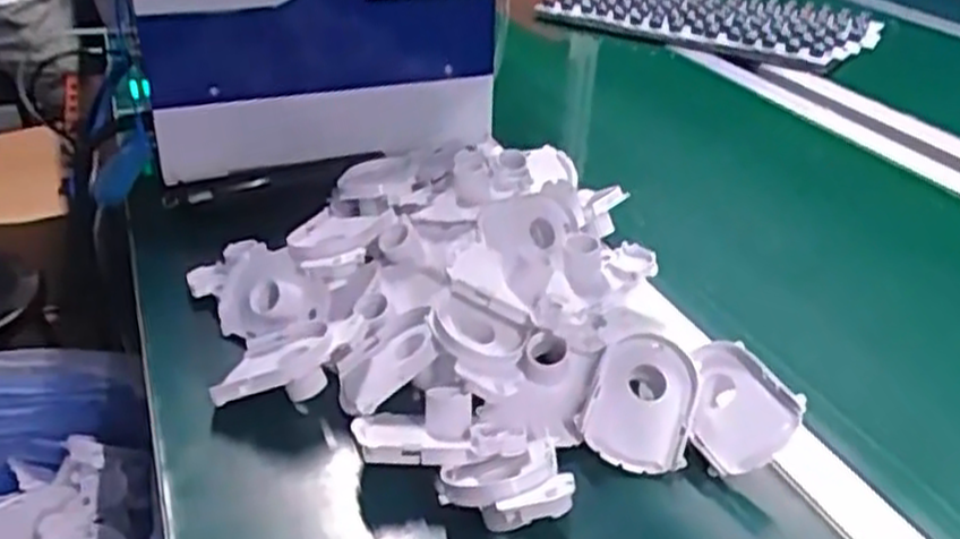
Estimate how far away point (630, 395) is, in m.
0.55
